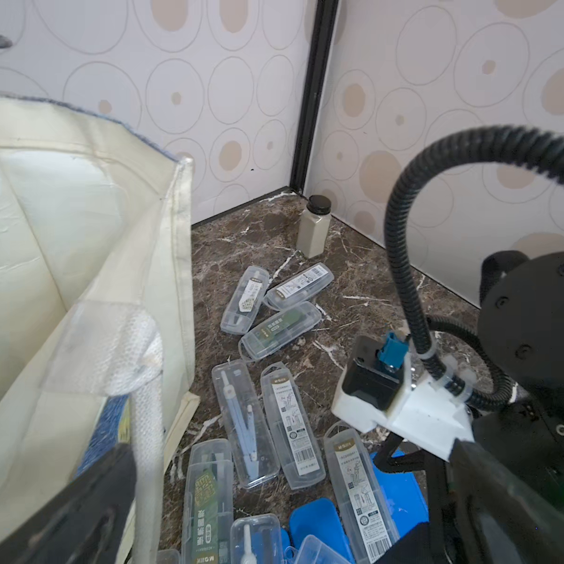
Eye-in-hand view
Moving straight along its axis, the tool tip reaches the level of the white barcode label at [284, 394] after 22.7 centimetres.
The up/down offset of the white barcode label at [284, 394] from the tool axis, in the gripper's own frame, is 20.5 centimetres down.
